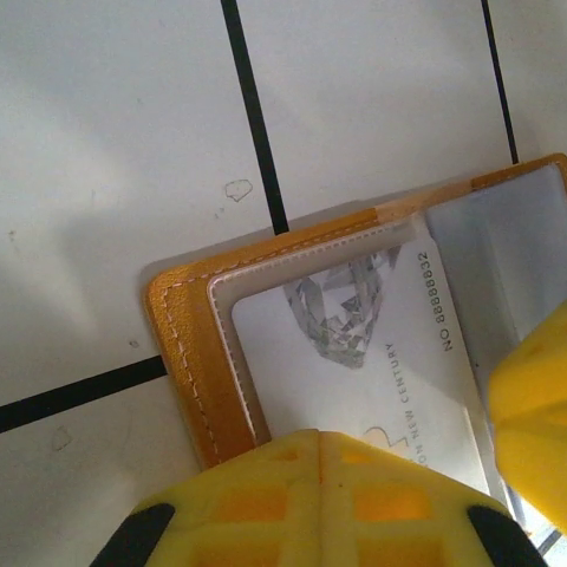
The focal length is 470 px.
1. Find: distance between gripper tips and the pale credit card. Give it in inches. No need to be exact. Just the number.
1
